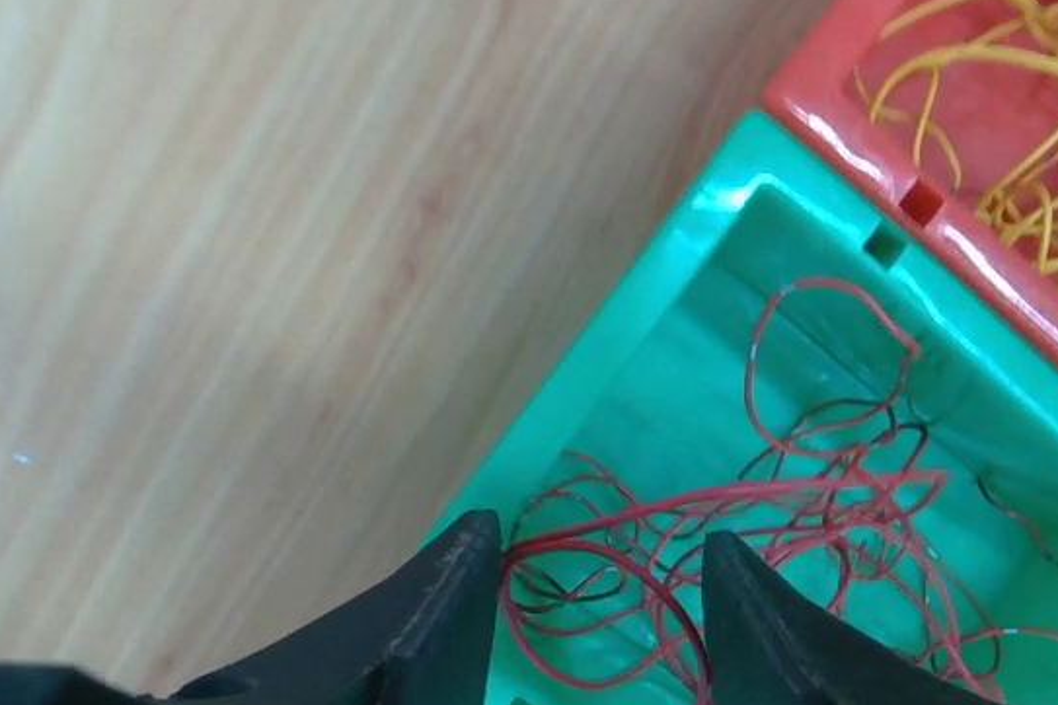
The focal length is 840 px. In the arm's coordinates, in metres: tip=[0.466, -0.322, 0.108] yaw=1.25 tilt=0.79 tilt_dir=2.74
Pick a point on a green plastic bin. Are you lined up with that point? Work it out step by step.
Green plastic bin: at (638, 404)
Spot straight below the gripper: (579, 475)
Offset right in the image ~ 0.016 m
Offset up in the image ~ 0.019 m
Image right, in the arm's axes = (cos(yaw), sin(yaw)) = (cos(1.25), sin(1.25)) = (0.315, 0.949)
Image up, in the arm's axes = (-sin(yaw), cos(yaw)) = (-0.949, 0.315)
Move = offset right * image right + offset up * image up = 0.016 * (0.315, 0.949) + 0.019 * (-0.949, 0.315) = (-0.013, 0.021) m
New position = tip + move = (0.466, -0.322) + (-0.013, 0.021) = (0.453, -0.301) m
Distance to move = sqrt((-0.013)**2 + 0.021**2) = 0.025 m
Lined up (within 0.02 m)? 0.025 >= 0.02, so no
